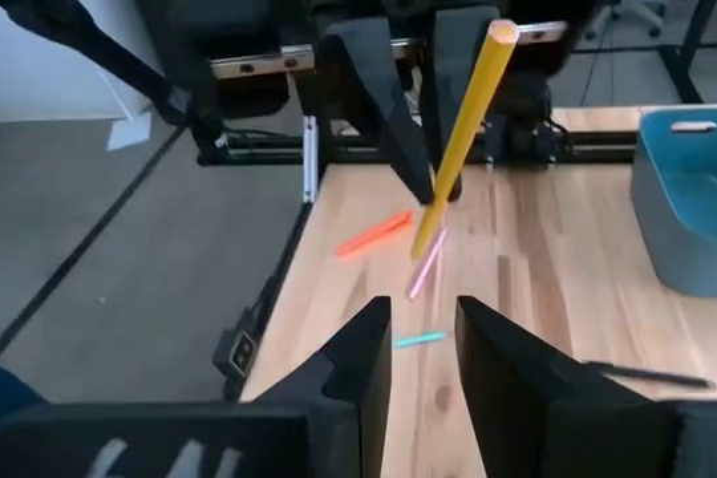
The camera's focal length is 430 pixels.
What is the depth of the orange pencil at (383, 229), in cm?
70.8
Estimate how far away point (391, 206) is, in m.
0.74
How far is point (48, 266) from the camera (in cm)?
198.2
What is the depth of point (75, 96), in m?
2.85
